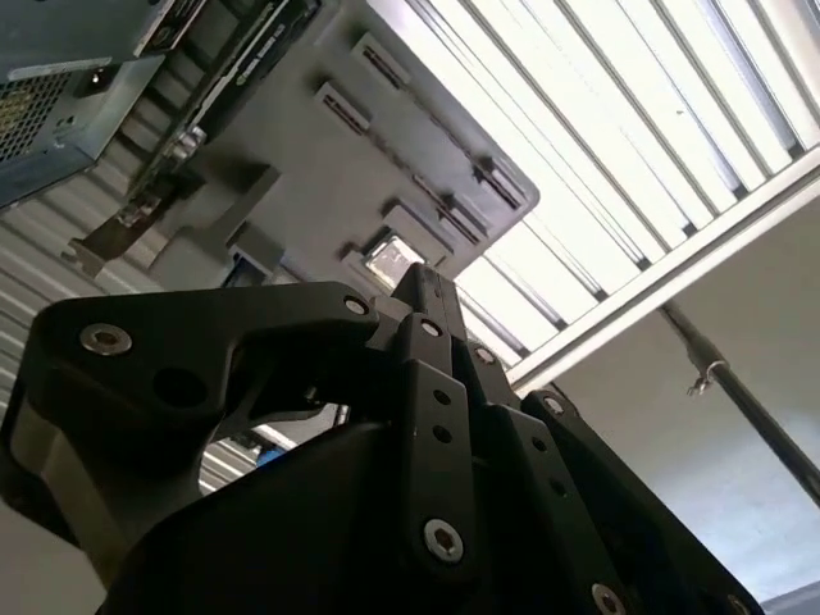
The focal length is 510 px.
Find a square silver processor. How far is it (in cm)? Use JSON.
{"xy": [391, 256], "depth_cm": 36.3}
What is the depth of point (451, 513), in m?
0.067
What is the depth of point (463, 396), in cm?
9.6
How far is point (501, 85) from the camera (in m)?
0.321
